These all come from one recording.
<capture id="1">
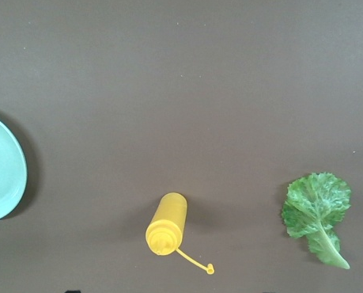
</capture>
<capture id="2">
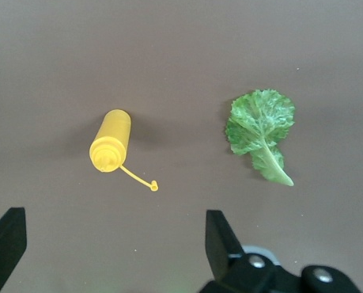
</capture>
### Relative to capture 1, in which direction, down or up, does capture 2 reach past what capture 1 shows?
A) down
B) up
A)

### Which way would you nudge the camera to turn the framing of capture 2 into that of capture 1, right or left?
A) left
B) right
A)

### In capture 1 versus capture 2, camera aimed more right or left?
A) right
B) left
B)

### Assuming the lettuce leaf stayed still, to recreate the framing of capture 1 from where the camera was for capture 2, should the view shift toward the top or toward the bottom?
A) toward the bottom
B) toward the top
B)

